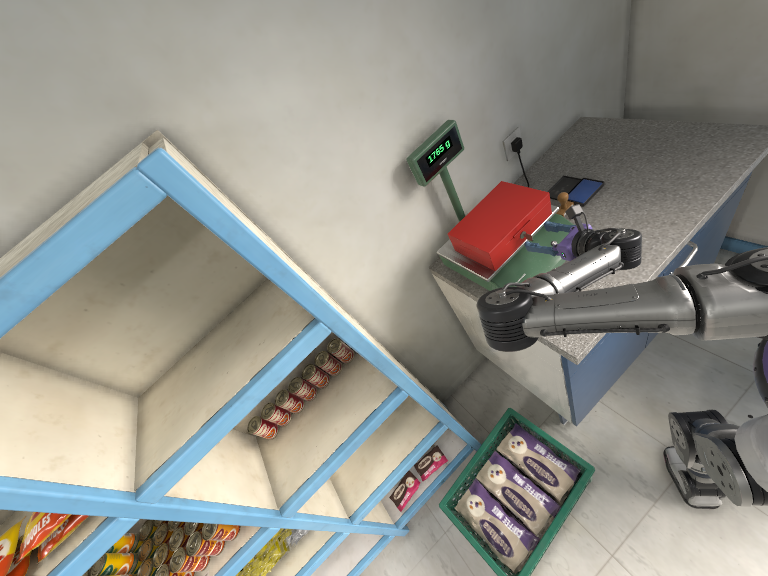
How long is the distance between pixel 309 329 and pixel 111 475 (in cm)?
46.1

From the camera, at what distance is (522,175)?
124.7 cm

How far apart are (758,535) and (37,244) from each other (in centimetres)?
197.9

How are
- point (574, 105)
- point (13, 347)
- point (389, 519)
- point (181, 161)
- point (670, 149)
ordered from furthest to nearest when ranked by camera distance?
point (389, 519), point (574, 105), point (670, 149), point (13, 347), point (181, 161)

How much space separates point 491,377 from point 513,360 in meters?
0.502

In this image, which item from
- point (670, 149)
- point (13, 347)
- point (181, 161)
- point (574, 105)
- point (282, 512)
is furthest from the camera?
point (574, 105)

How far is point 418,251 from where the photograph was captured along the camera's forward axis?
113.5cm

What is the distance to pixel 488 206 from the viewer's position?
3.160 ft

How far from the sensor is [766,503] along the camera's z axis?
68.9 cm

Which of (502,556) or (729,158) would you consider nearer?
(729,158)

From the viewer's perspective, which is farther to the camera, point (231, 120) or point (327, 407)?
point (327, 407)

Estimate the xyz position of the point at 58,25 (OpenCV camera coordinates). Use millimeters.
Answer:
(-512, -413, 494)

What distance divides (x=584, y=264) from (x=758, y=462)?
1.930 ft

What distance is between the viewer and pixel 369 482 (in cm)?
118.3

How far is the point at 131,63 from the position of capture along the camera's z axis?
554mm

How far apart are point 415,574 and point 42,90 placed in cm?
193.1

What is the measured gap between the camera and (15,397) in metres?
0.574

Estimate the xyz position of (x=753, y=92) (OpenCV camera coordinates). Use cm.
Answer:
(128.3, -67.9, 109.1)

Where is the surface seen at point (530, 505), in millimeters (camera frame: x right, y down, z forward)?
(548, 813, 1175)

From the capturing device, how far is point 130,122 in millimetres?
586

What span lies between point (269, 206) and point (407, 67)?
0.509 meters

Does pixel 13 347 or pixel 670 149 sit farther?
pixel 670 149

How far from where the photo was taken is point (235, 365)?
2.271 ft
